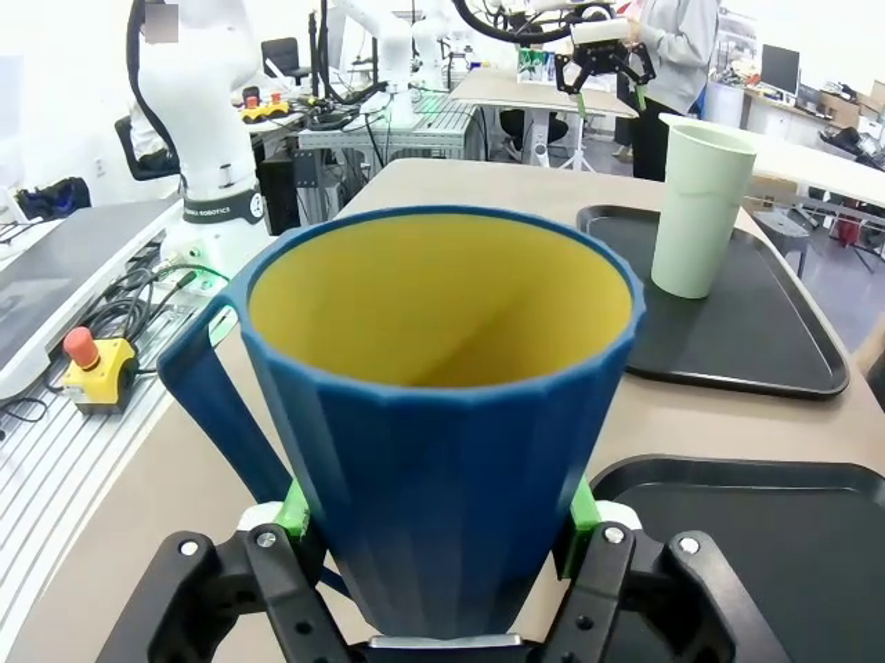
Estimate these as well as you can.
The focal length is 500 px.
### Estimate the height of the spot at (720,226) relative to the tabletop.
8.8 cm

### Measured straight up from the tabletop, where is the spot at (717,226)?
8.8 cm

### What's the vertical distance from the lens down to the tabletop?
24.1 cm

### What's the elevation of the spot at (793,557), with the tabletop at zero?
0.0 cm

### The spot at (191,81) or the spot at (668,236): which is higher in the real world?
the spot at (191,81)

